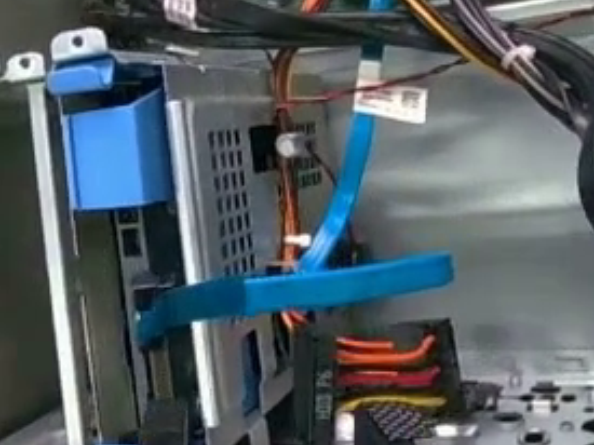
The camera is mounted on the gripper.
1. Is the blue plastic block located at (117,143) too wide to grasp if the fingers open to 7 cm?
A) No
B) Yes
A)
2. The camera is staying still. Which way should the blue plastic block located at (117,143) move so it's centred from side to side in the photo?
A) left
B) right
B)
